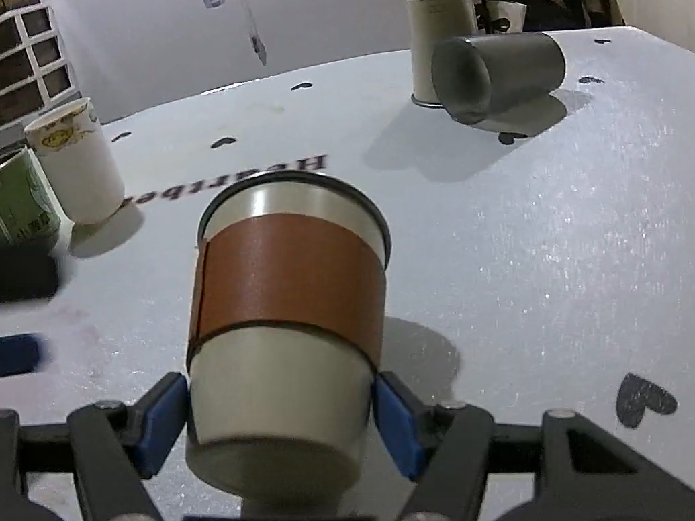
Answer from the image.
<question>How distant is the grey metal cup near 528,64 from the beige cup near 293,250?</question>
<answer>approximately 33.7 cm</answer>
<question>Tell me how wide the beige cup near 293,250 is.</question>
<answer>approximately 5.0 cm</answer>
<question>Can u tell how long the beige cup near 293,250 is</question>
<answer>approximately 9.6 cm</answer>
